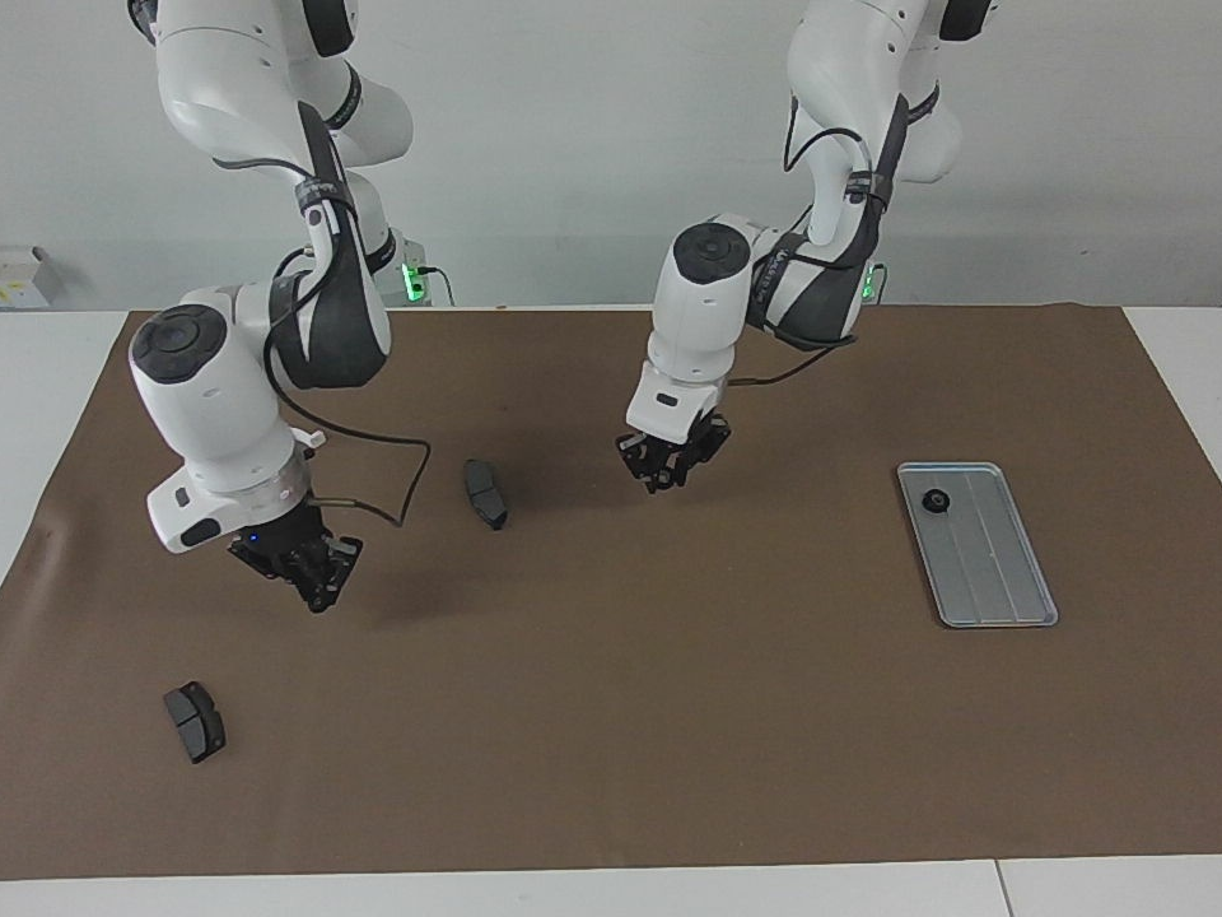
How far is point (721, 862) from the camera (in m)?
0.788
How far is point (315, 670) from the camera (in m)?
0.896
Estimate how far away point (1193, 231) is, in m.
1.966
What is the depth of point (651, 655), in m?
0.911
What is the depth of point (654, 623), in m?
0.937
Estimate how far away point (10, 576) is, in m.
0.951
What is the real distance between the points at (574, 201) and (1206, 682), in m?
1.476
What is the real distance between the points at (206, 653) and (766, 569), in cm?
67.4
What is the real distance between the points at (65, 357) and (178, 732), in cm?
65.0
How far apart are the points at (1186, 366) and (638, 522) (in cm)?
90.4
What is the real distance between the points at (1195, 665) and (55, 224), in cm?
229.0
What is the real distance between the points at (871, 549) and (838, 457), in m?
0.147
